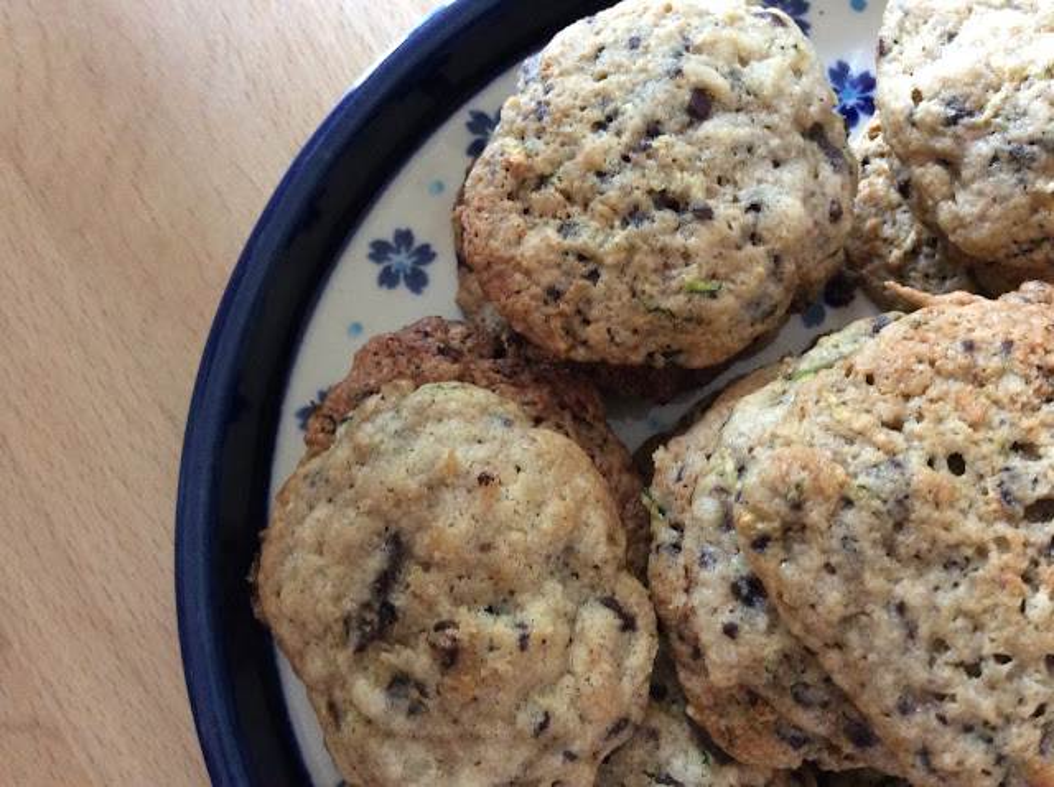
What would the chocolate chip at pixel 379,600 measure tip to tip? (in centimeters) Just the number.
2.0
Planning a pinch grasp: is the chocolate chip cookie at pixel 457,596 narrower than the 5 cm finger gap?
No.
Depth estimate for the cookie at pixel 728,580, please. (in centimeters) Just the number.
23.0
